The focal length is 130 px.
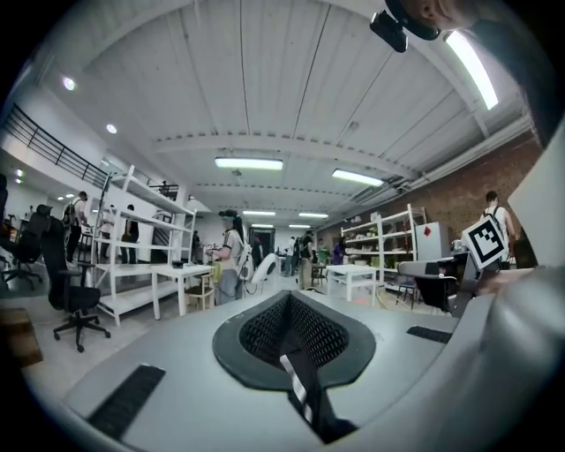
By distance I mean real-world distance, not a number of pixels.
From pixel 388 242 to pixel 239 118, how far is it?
461.7 cm

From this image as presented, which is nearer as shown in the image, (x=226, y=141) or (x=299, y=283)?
(x=226, y=141)

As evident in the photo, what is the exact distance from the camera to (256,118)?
5.403 feet

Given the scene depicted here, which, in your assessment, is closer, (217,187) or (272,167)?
(272,167)

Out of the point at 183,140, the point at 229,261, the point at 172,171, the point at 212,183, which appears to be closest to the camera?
the point at 229,261

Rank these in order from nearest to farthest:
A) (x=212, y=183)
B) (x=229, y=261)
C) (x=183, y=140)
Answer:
(x=229, y=261) → (x=183, y=140) → (x=212, y=183)

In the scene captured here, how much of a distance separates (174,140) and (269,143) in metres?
1.823

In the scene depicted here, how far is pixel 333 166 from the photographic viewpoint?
2783 mm

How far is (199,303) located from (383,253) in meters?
4.330

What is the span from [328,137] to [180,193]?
12.761 feet

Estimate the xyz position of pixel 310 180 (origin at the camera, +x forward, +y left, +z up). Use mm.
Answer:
(3473, -652, 1241)

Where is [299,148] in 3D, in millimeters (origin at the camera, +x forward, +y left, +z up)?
(2071, -229, 1318)

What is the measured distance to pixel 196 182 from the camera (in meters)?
3.472

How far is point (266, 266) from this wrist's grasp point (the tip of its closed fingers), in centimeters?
150.4

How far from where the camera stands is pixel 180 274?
4.368ft

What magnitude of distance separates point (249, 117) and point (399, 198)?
13.967ft

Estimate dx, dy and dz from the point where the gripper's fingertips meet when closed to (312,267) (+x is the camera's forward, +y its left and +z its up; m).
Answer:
(3.578, -0.758, -1.144)

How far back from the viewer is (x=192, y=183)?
11.377 feet

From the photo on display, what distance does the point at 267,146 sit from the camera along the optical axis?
200.8cm

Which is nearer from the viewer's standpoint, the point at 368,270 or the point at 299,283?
the point at 368,270

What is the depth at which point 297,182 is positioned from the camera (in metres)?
3.572

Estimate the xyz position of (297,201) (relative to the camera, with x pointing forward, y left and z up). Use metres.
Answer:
(5.012, -0.414, 0.937)

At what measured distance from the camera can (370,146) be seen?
6.679ft

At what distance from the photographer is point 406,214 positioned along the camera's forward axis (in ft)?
7.780

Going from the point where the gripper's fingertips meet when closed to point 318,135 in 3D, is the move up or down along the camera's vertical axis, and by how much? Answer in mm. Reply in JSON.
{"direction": "up", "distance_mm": 1574}

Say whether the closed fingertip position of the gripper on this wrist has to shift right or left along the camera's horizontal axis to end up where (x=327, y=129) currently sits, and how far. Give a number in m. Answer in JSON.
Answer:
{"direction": "right", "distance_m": 0.657}

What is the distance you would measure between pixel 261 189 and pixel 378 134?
3269 millimetres
